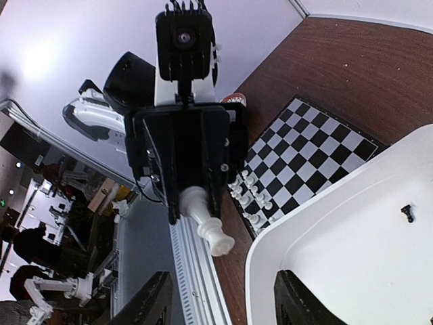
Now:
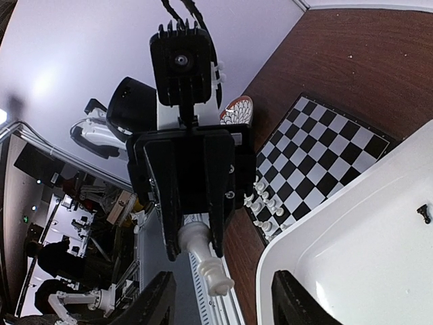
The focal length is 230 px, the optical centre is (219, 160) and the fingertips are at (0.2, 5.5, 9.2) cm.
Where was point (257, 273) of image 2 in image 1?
[246, 264]
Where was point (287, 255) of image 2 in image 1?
[276, 246]
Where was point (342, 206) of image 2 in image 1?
[331, 201]
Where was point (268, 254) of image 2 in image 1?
[259, 244]
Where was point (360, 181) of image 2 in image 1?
[350, 179]
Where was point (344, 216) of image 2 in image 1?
[332, 211]
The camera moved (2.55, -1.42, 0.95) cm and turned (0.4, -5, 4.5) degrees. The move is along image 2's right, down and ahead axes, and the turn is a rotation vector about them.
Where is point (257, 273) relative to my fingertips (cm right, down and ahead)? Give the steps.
Match in image 1: (246, 264)
Lens distortion: large, but it mostly cancels out here
Corrected for the turn = (246, 264) rotated by (-0.4, 5, -4.5) degrees = (275, 264)
Parallax in x = 275 - 257 = 18 px
Pixels from centre = 275 - 219 = 56 px
Depth = (focal length * move right - pixels from centre * move ahead) / parallax = (230 * 2.55 - 56 * 0.95) / 18 = (586.5 - 53.2) / 18 = 533.3 / 18 = 29.6 cm
Right of the camera ~ 5.3 cm
Down from the camera ~ 16.0 cm
From the fingertips = (right, down, depth) - fingertips = (5.3, 16.0, 29.6) - (0.2, 5.5, 9.2) = (5.1, 10.5, 20.4) cm
Between the fingers? no
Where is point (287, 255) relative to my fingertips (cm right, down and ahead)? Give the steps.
Match in image 1: (276, 246)
Lens distortion: too large to triangulate
Depth by eye ~ 31.2 cm
Right of the camera ~ 10.1 cm
Down from the camera ~ 14.1 cm
From the fingertips = (right, down, depth) - fingertips = (10.1, 14.1, 31.2) - (0.2, 5.5, 9.2) = (9.9, 8.6, 22.0) cm
Between the fingers? no
